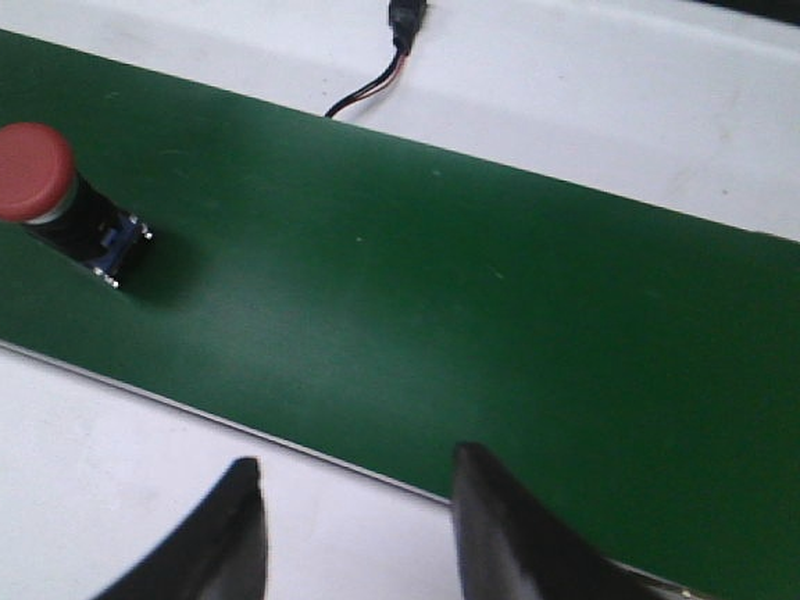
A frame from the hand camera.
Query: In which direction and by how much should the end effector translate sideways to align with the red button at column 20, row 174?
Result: 0.121 m left
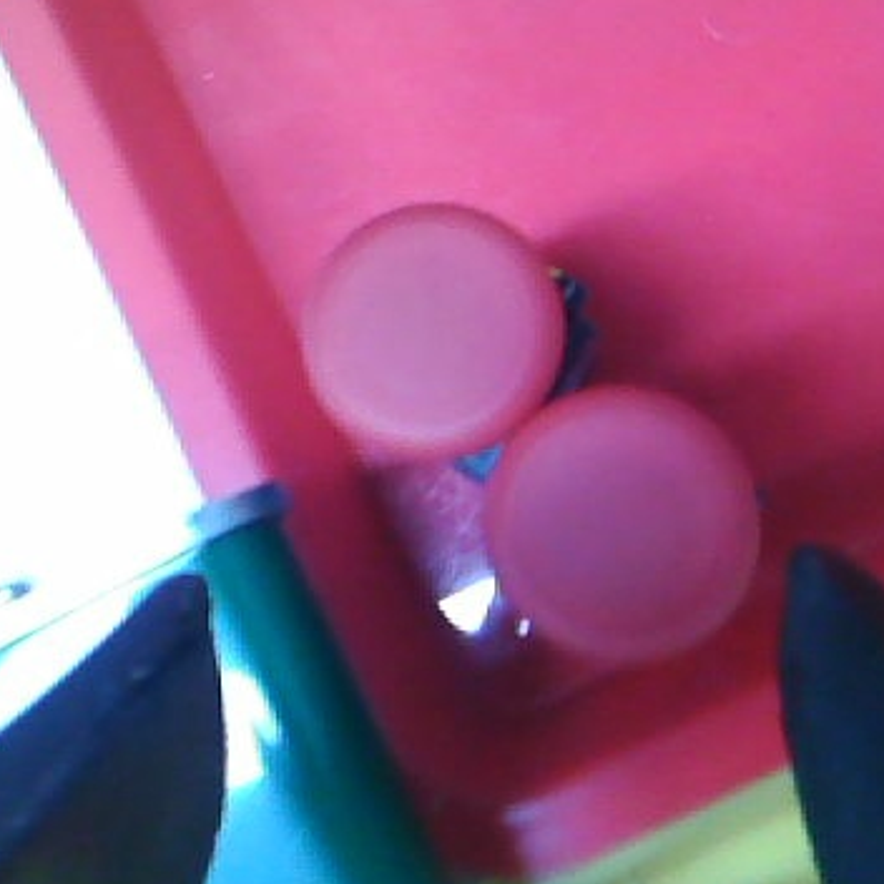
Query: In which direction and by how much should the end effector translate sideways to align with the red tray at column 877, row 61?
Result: 0.075 m right
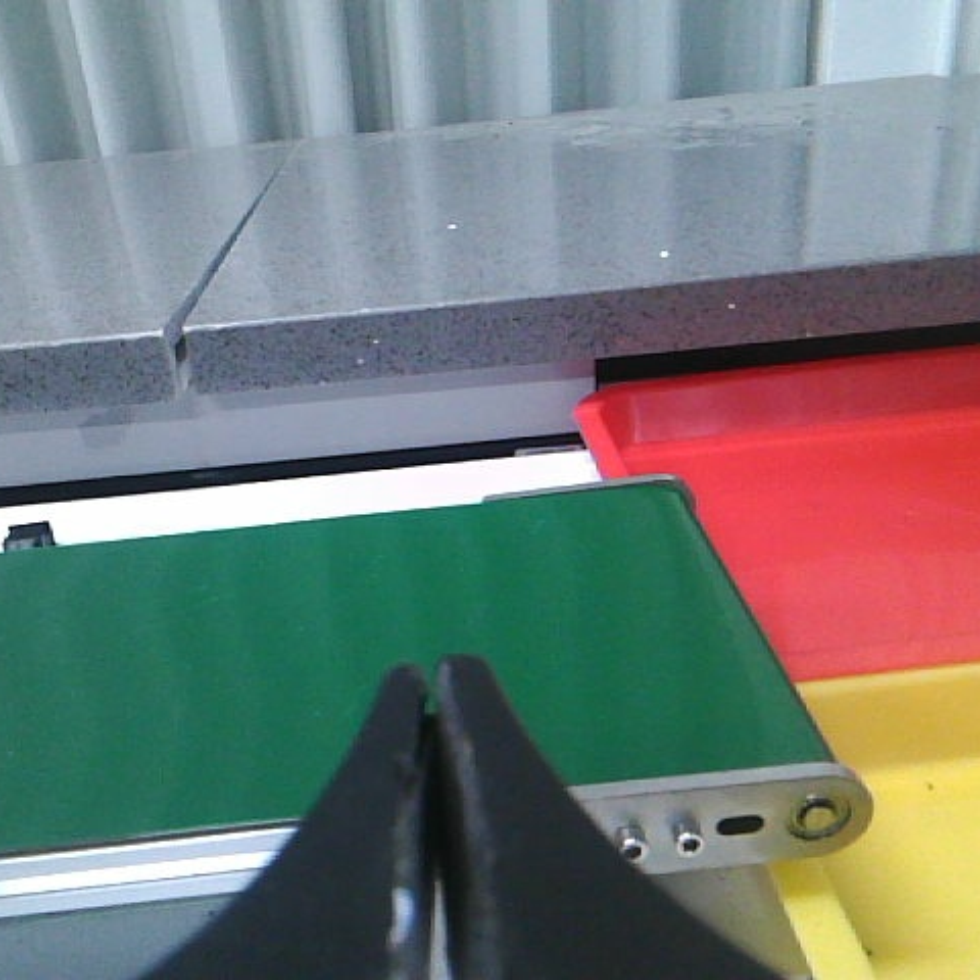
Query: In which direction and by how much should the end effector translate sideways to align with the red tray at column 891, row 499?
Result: 0.219 m right
